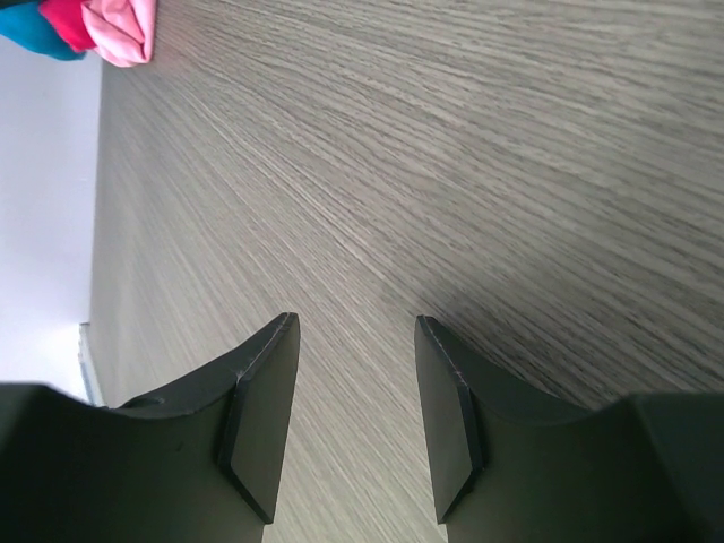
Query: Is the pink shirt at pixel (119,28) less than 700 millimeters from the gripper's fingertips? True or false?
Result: true
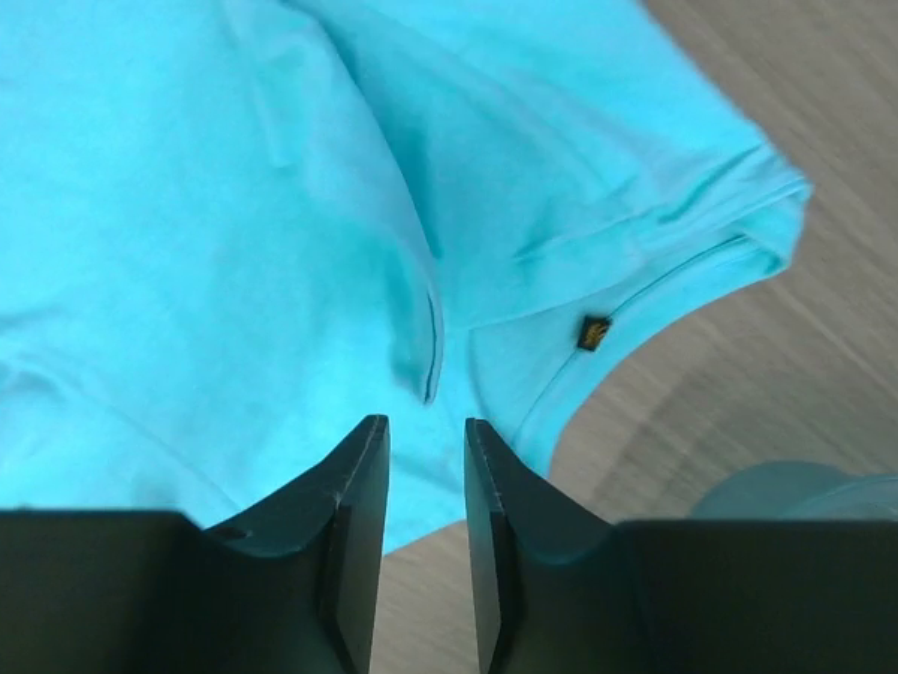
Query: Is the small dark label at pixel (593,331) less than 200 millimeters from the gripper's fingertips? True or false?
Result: true
